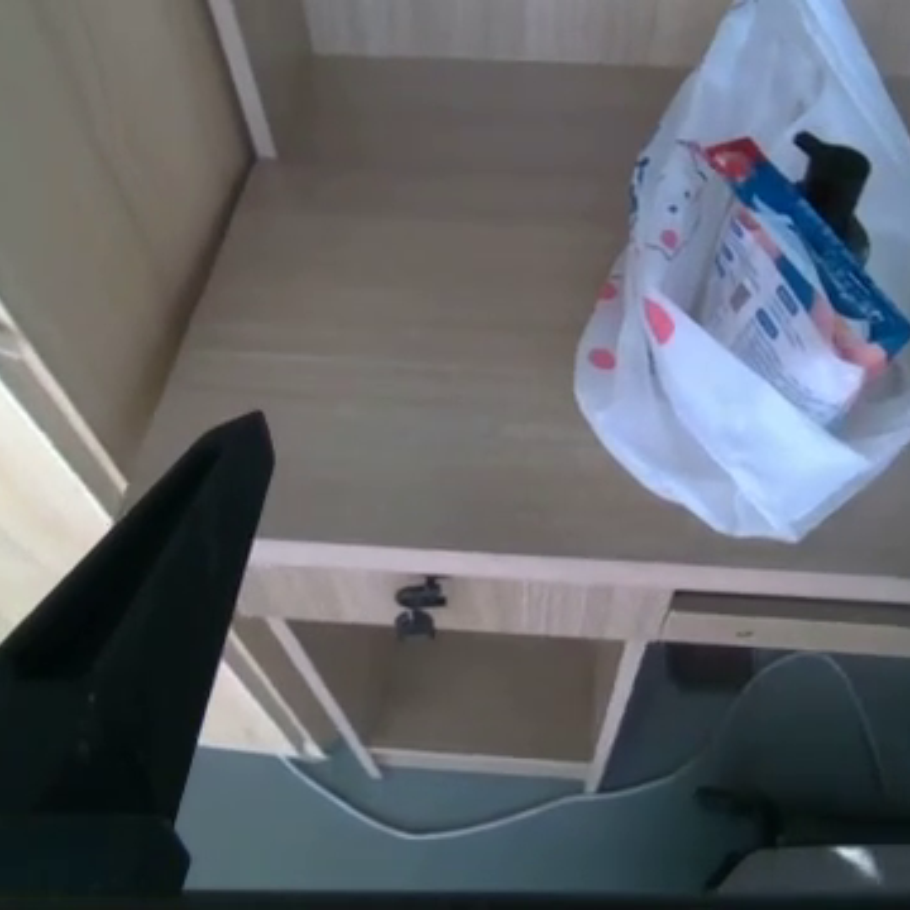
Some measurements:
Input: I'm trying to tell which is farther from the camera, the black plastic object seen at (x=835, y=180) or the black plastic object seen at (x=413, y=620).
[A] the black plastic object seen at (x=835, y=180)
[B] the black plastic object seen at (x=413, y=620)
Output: [B]
